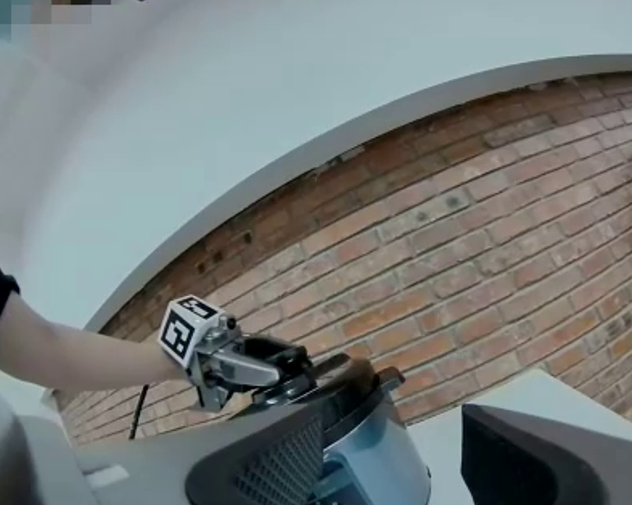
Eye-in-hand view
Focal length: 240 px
Tell me the distance from the viewpoint to the spot at pixel <512, 92>. Report lengths in mm.
Answer:
roughly 504 mm
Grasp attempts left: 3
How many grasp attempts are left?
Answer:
There are 3 grasp attempts left.
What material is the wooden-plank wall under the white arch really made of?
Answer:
Brick
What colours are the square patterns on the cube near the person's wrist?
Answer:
The patterns are black and white.
Which one is less deep in the scene, the point located at <361, 486> or the spot at pixel <545, 390>?
Answer:
the point located at <361, 486>
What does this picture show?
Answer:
A person's bare arm reaches in from the left beside a gripper with a patterned cube, above a pale surface and a shiny rounded object with a dark top, with a brick wall and a white arch behind.
